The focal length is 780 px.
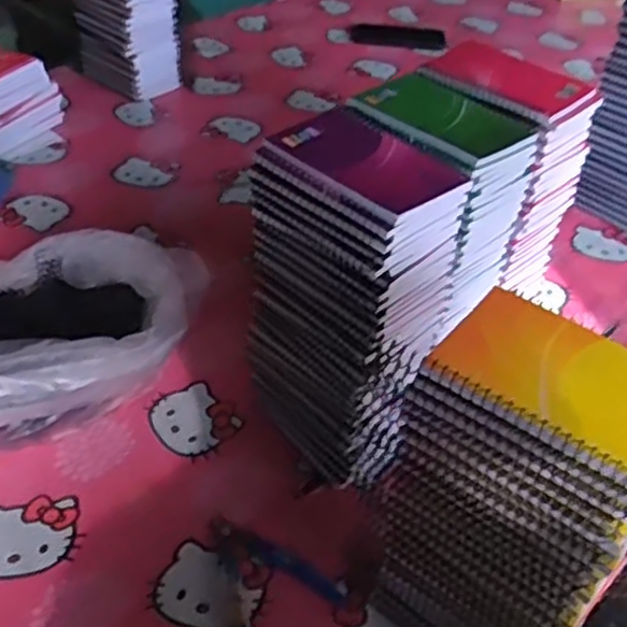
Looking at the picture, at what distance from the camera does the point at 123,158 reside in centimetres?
111.2

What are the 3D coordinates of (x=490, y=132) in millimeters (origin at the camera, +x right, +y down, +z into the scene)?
(143, -146, 620)

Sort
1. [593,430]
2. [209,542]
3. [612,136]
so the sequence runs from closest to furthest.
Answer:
[593,430]
[209,542]
[612,136]

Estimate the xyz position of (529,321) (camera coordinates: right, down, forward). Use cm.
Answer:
(12.4, 0.4, 44.5)

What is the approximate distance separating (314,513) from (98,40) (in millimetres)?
881

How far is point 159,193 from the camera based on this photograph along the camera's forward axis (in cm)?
104.2

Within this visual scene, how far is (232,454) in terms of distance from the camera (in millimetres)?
718

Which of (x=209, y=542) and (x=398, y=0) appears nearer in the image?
(x=209, y=542)

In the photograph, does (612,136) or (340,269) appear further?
(612,136)

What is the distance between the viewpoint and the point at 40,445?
0.712 m

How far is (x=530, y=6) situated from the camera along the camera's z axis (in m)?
1.655

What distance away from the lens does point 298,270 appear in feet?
1.958

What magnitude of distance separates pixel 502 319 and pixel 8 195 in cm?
78.3

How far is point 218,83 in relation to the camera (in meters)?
1.274

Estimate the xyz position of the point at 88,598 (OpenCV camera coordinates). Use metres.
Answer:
(-0.169, 0.215, 0.609)

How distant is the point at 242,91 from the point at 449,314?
0.737 meters

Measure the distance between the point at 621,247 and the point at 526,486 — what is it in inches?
26.32

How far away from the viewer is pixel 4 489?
0.678 m

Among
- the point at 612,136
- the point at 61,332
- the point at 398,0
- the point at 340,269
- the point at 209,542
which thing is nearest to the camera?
the point at 340,269

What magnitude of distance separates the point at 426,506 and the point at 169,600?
237 mm

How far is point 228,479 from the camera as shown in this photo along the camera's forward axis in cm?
69.6

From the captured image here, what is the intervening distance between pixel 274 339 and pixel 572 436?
1.082 feet

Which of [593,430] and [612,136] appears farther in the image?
[612,136]
